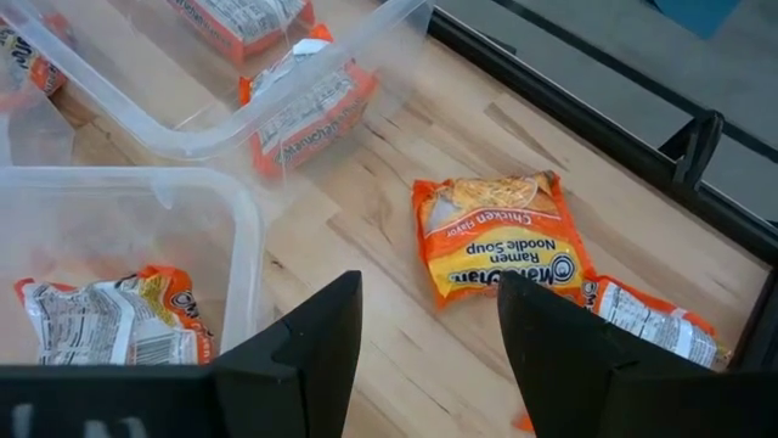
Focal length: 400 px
A bar sliding in from the right side of the image would reach which one last, the noodle packet at (495, 226) or the orange-and-white Maruchan packet at (125, 321)? Answer: the orange-and-white Maruchan packet
If the gripper needs to reach the noodle packet at (495, 226), does it go right or left from the camera's viewpoint? Answer: right
Reading the camera's view from left to right, is the gripper reached after the orange-and-white Maruchan packet at (125, 321)? Answer: yes
